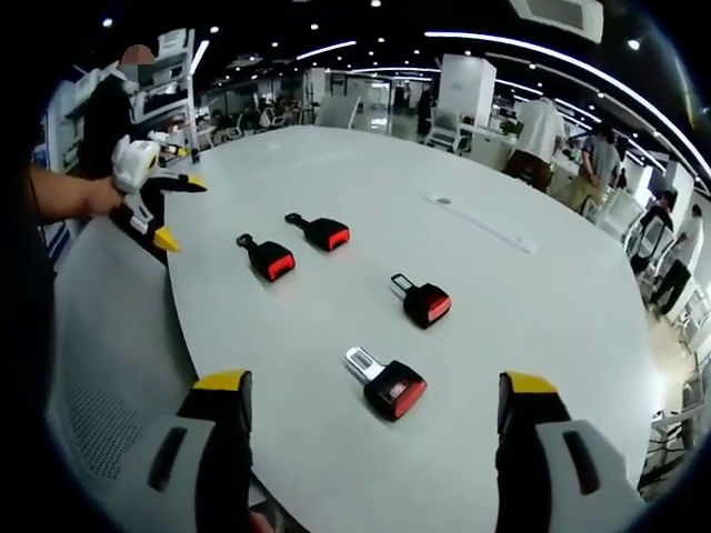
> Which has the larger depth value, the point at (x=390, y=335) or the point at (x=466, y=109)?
The point at (x=466, y=109)
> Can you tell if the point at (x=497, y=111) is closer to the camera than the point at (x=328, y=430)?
No
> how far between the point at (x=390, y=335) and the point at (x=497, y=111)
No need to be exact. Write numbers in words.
Five hundred forty-five centimetres
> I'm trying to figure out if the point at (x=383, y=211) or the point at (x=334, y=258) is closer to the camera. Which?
The point at (x=334, y=258)
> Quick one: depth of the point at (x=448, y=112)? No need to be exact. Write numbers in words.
Two hundred fifty-one centimetres
